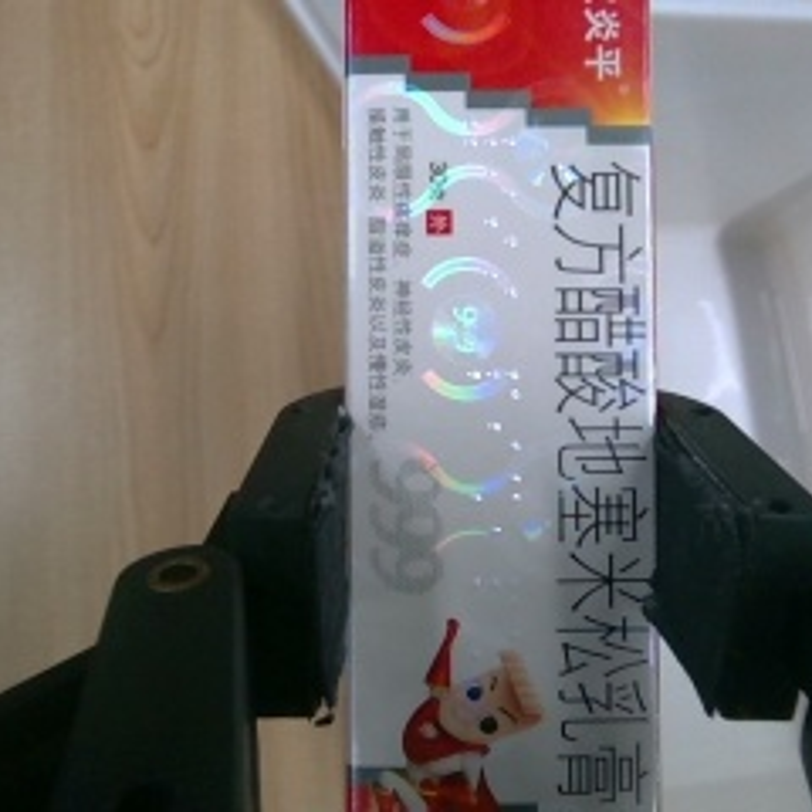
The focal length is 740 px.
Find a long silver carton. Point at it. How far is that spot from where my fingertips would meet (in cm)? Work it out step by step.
Where the fingertips would meet: pixel (490, 448), depth: about 11.2 cm
Long silver carton: pixel (502, 255), depth: about 9.3 cm
Forward = object depth - fingertip depth = 9.3 - 11.2 = -1.9 cm
Right of the fingertips: about 0.0 cm
Down from the fingertips: about -2.6 cm
Distance = sqrt(forward^2 + right^2 + down^2) = sqrt((-1.9)^2 + 0.0^2 + (-2.6)^2) = 3.2 cm
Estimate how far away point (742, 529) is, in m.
0.072
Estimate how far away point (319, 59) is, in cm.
30.6
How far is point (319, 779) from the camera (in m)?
0.256
